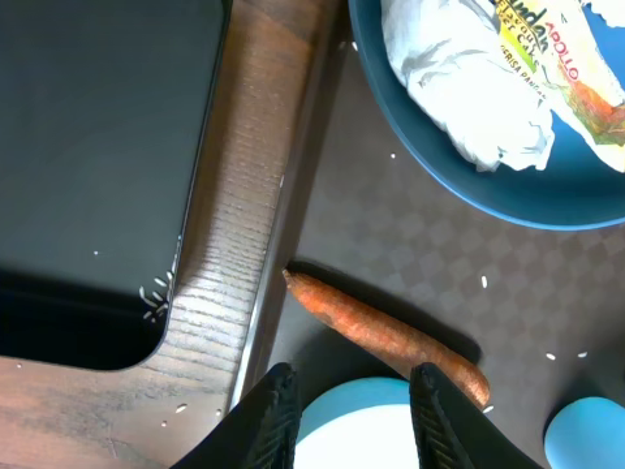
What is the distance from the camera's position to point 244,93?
0.683 ft

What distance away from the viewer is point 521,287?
0.768 feet

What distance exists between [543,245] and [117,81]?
0.235 metres

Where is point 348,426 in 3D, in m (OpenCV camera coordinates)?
(0.018, 0.093, 0.203)

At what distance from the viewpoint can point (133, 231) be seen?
21.7cm

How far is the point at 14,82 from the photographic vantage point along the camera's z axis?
200mm

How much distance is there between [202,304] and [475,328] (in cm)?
15.4

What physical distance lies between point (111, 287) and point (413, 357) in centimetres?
15.8

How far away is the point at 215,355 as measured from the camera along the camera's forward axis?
0.237 m

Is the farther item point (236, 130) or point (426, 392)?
point (236, 130)

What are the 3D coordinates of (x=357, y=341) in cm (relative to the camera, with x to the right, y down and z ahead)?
(2.4, 5.5, 21.7)

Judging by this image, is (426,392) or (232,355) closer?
(426,392)

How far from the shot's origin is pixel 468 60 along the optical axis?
18.3cm

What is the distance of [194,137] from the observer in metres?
0.209

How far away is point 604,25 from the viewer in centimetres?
20.0

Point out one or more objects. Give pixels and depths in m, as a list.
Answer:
- carrot (387,334): 0.215 m
- yellow-green wrapper (582,91): 0.197 m

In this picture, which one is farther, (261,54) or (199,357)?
(199,357)

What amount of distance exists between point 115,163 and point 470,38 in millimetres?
174
